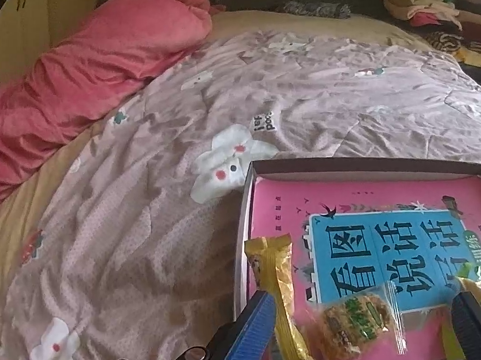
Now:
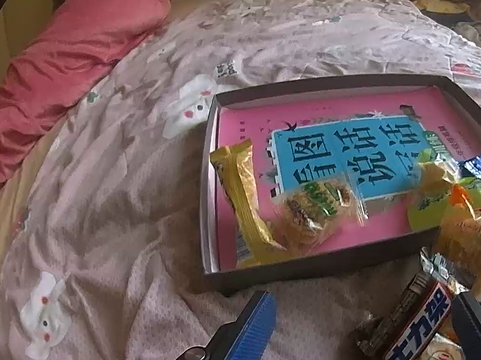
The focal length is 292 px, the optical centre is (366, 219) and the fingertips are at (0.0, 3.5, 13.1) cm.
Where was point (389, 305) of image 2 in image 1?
out of view
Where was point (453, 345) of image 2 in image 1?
out of view
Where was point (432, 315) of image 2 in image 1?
out of view
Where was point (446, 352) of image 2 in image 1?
out of view
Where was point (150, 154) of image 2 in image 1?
[177, 221]
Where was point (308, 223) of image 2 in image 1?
[348, 347]
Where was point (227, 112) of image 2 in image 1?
[263, 182]
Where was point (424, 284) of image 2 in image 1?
out of view
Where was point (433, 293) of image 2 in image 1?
out of view
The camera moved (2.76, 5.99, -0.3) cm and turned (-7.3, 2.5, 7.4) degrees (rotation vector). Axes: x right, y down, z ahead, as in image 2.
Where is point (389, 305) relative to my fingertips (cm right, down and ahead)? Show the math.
Same point in image 1: out of view, so can't triangulate
Depth ≈ 19.5 cm
Right of the camera ≈ 1.6 cm
Down from the camera ≈ 6.0 cm
From the fingertips = (right, down, depth) - fingertips = (1.6, 6.0, 19.5) - (0.0, 3.5, 13.1) = (1.6, 2.5, 6.4) cm
Would the fingertips close on that exact spot? no
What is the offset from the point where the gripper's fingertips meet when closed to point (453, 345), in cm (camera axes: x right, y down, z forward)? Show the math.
Same point in image 1: out of view, so can't triangulate
Depth ≈ 17.1 cm
Right of the camera ≈ 5.7 cm
Down from the camera ≈ 8.2 cm
From the fingertips = (right, down, depth) - fingertips = (5.7, 8.2, 17.1) - (0.0, 3.5, 13.1) = (5.7, 4.7, 4.0) cm
Would the fingertips close on that exact spot? no
